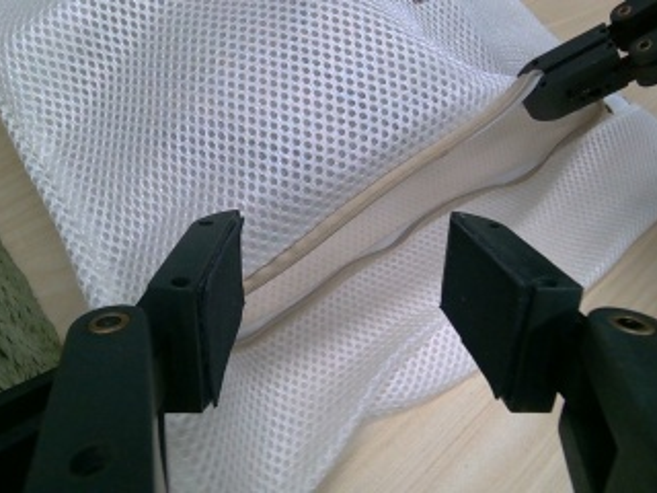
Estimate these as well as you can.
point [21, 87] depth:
0.191 metres.
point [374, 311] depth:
0.217 metres.
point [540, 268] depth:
0.081 metres.
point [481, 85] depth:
0.178 metres.
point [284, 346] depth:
0.201 metres.
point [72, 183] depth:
0.180 metres.
